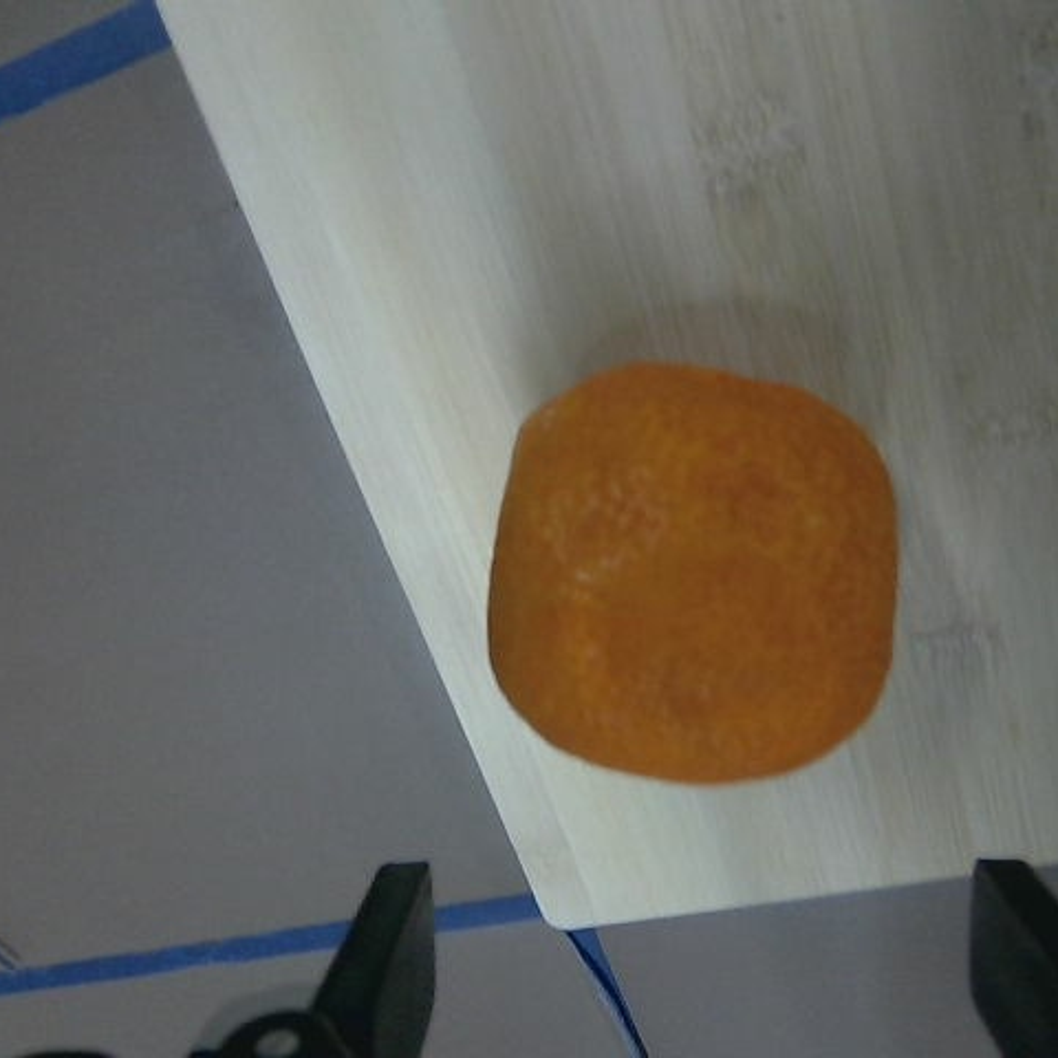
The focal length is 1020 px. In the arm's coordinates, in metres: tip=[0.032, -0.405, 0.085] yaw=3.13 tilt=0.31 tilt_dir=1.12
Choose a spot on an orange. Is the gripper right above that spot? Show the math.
Orange: pixel (693, 578)
Spot straight below the gripper: (720, 637)
Error right in the image ≈ -0.002 m
Error up in the image ≈ 0.051 m
Image right, in the arm's axes = (cos(yaw), sin(yaw)) = (cos(3.13), sin(3.13)) = (-1.000, 0.012)
Image up, in the arm's axes = (-sin(yaw), cos(yaw)) = (-0.012, -1.000)
Move = error right · image right + error up · image up = -0.002 · (-1.000, 0.012) + 0.051 · (-0.012, -1.000) = (0.001, -0.051) m
Target = tip + move = (0.032, -0.405) + (0.001, -0.051) = (0.033, -0.456) m
Distance to move = √(0.001² + (-0.051)²) = 0.051 m
Lined up (within 0.02 m)? 0.051 ≥ 0.02, so no
